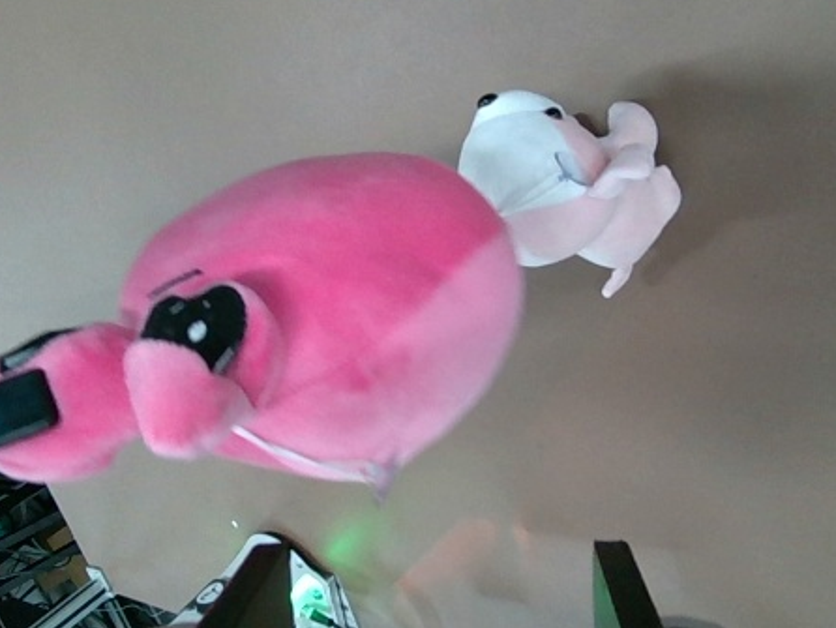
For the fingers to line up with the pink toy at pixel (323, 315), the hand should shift 2.2 inches to the left.
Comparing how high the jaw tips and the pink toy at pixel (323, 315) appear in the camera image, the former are lower.
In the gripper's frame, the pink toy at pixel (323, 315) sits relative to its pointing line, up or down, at 1.6 inches up.
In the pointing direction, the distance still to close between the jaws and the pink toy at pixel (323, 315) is 5.4 inches.
